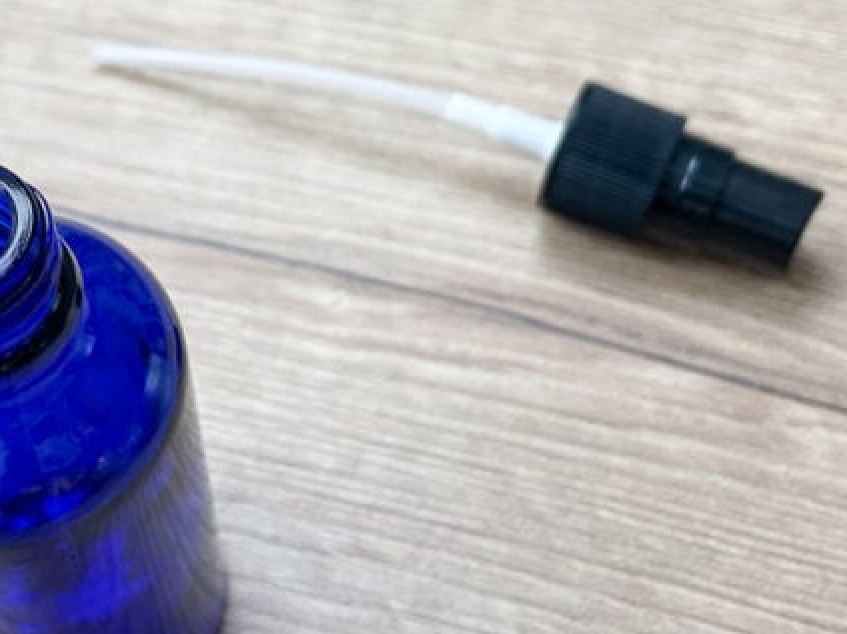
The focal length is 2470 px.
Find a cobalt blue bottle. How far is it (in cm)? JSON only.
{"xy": [31, 447], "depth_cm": 26.1}
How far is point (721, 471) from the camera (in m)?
0.304
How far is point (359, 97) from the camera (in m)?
0.334
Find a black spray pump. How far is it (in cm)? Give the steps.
Location: (577, 155)
Opposite edges: (99, 45), (805, 217)
Size in the image = √((805 - 99)² + (217 - 45)²) = 727 px
Real size ≈ 9.3 cm
Depth = focal length · real size / size in the image = 2470 · 9.3 / 727 = 31.6 cm
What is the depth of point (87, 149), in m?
0.332
